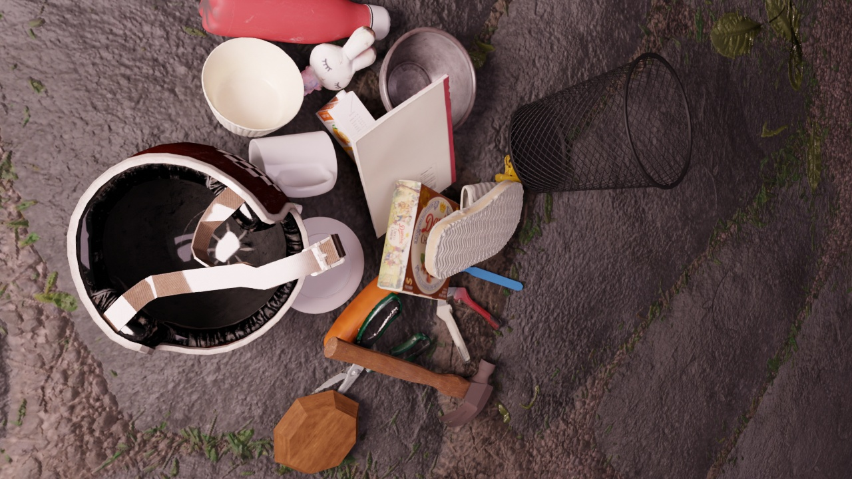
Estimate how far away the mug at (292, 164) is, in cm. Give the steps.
Edge pixels: (249, 160), (337, 160)
True size across the view ~ 10.9 cm
Size in pixels = 337 - 249 = 88 px
Focal length ~ 610 px
Distance from the camera = focal length * true size / size in pixels = 610 * 10.9 / 88 = 75.6 cm
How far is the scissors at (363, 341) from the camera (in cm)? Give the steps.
Edge pixels: (310, 393), (401, 303)
True size across the view ~ 18.5 cm
Size in pixels = sqrt((401 - 310)**2 + (393 - 303)**2) = 128 px
Distance from the camera = focal length * true size / size in pixels = 610 * 18.5 / 128 = 88.2 cm
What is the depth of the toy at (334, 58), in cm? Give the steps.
Edge pixels: (302, 78), (374, 48)
True size across the view ~ 10.1 cm
Size in pixels = sqrt((374 - 302)**2 + (78 - 48)**2) = 78 px
Distance from the camera = focal length * true size / size in pixels = 610 * 10.1 / 78 = 79.0 cm
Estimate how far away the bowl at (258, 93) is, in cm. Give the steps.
Edge pixels: (202, 87), (304, 87)
True size across the view ~ 12.2 cm
Size in pixels = 304 - 202 = 102 px
Distance from the camera = focal length * true size / size in pixels = 610 * 12.2 / 102 = 73.0 cm
